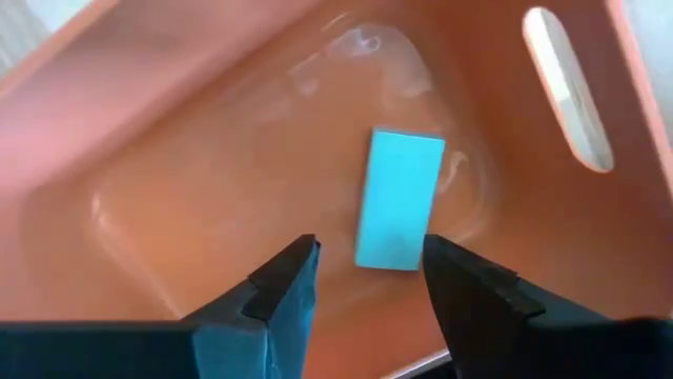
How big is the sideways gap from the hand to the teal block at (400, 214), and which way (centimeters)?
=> Right: 1.6cm.
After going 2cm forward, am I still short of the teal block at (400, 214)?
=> Yes.
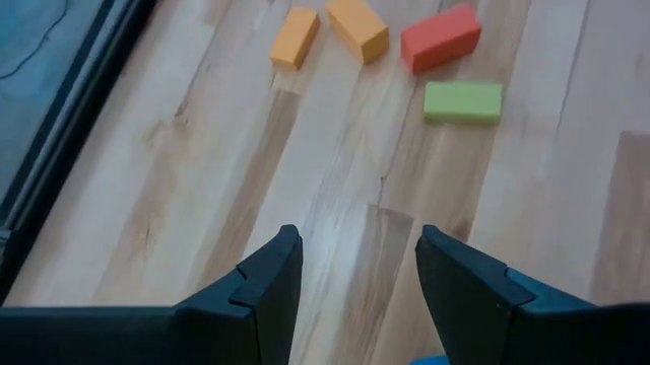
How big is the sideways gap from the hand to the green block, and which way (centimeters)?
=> Right: 10.1cm.
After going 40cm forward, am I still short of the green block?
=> No.
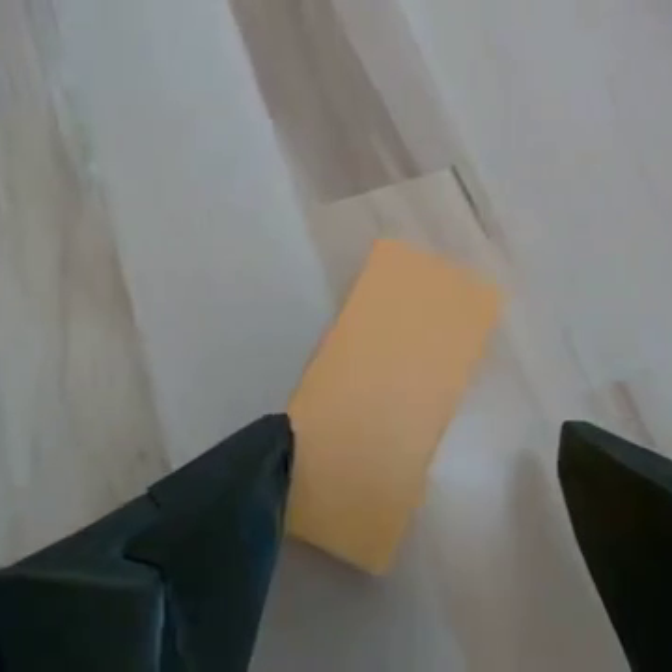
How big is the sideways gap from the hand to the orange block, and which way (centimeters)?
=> Left: 0.6cm.
